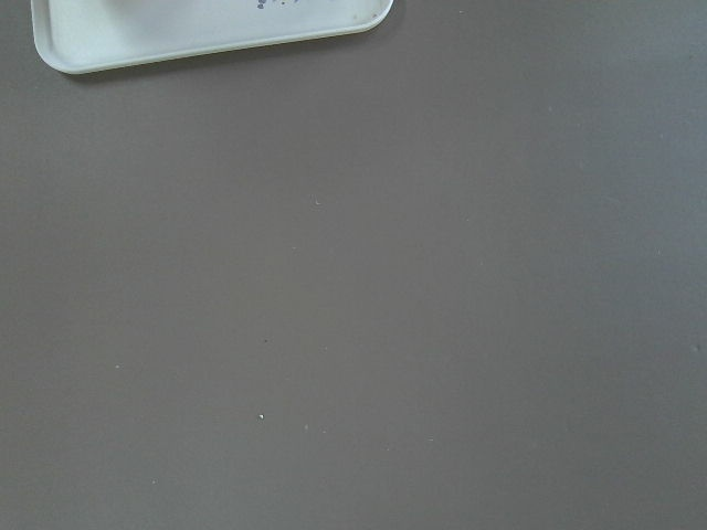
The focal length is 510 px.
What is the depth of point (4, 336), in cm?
42.2
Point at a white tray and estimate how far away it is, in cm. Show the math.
Location: (210, 32)
Edge pixels: (33, 37), (323, 37)
Size in pixels = 323 − 33 = 290 px
True size ≈ 24.6 cm
Distance = focal length × true size / size in pixels = 510 × 24.6 / 290 = 43.3 cm
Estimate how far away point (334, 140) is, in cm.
42.9
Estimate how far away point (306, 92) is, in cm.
43.2
